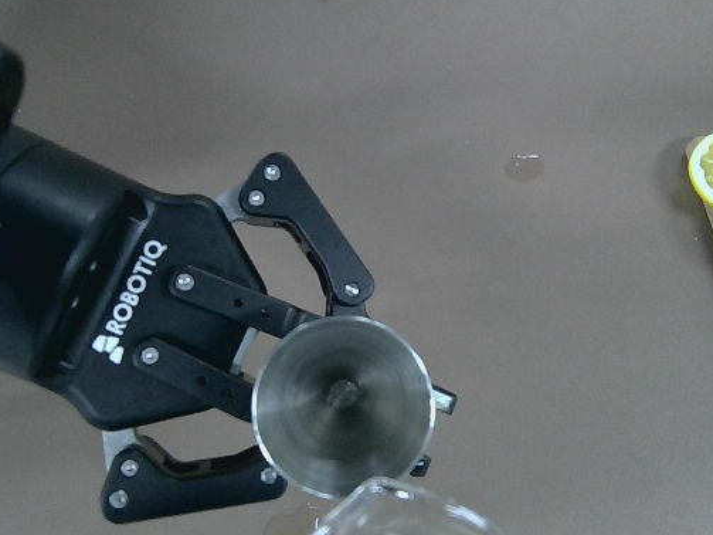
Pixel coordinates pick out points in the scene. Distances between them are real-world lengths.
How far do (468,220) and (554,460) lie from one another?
162mm

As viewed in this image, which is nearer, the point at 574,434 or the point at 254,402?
the point at 254,402

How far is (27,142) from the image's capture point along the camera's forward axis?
18.5 centimetres

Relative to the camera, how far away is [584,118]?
1.513 feet

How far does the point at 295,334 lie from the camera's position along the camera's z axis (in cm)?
17.4

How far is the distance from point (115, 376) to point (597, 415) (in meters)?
0.307

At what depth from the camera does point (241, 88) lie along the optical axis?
18.86 inches

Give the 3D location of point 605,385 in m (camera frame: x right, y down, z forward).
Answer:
(0.155, 0.073, 0.409)

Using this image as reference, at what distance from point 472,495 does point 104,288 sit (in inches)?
10.90

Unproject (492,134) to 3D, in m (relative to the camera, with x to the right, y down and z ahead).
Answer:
(0.095, -0.093, 0.461)

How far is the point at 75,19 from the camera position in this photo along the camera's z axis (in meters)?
0.502

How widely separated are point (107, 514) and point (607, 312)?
0.328 metres

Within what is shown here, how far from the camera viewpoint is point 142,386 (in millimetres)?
199

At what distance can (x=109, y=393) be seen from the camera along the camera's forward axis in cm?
19.8

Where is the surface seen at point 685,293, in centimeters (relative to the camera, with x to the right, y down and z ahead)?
(21.0, 1.6, 42.3)

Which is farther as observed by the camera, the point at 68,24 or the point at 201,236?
the point at 68,24

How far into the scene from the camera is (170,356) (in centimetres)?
19.8

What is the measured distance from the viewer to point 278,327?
0.200 meters

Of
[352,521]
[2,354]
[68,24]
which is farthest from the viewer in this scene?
[68,24]

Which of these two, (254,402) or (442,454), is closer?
(254,402)

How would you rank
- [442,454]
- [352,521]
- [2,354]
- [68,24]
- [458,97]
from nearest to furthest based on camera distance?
[352,521] < [2,354] < [442,454] < [458,97] < [68,24]

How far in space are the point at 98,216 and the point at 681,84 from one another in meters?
0.426

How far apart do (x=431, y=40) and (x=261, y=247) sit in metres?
0.197
